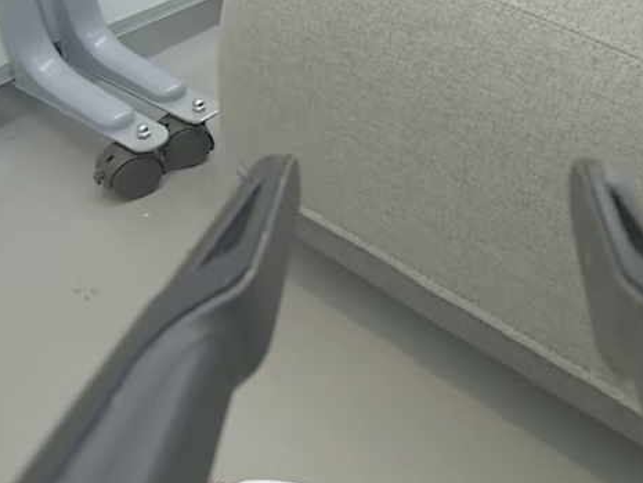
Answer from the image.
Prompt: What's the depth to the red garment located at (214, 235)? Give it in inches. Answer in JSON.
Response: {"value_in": null}

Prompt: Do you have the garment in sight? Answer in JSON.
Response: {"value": false}

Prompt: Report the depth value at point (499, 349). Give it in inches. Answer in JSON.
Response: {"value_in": 19.8}

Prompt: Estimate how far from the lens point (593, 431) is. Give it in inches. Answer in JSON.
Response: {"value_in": 21.8}

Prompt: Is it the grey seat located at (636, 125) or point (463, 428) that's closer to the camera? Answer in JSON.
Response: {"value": "grey seat located at (636, 125)"}

